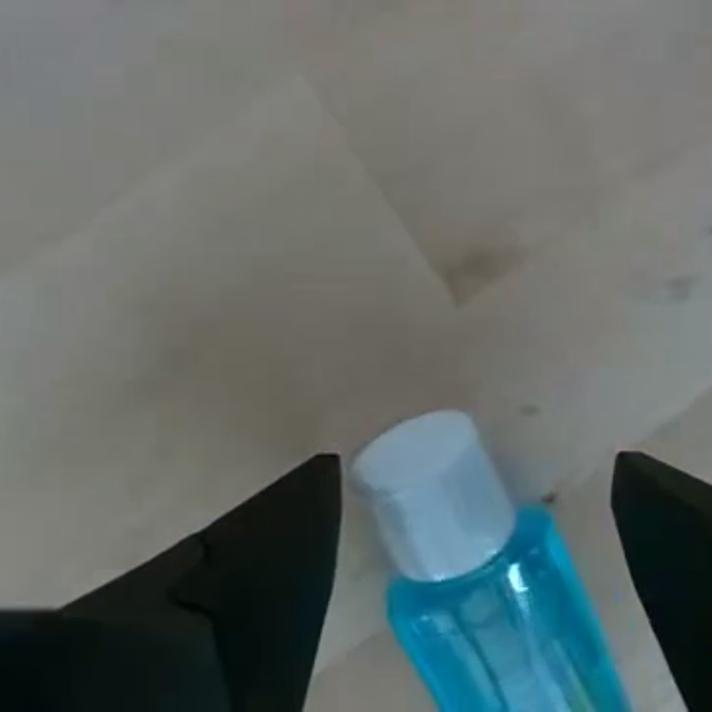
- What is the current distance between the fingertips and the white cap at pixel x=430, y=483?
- The white cap at pixel x=430, y=483 is 1.7 centimeters away.
